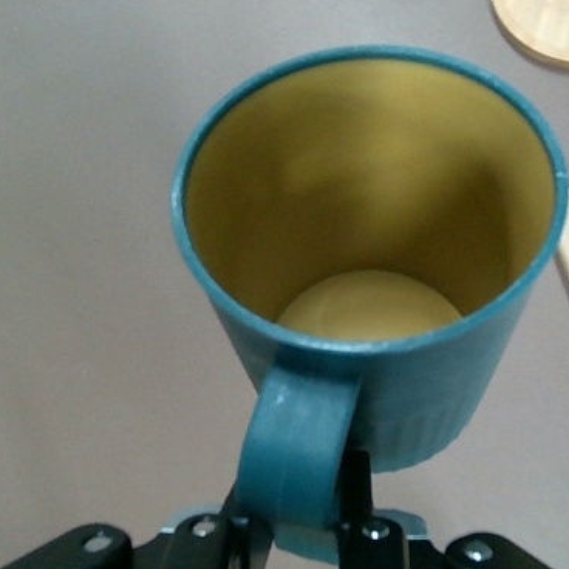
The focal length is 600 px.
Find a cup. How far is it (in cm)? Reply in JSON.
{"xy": [368, 197], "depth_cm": 18.5}
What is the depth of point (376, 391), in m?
0.13
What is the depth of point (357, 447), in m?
0.16
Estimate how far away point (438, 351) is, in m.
0.12
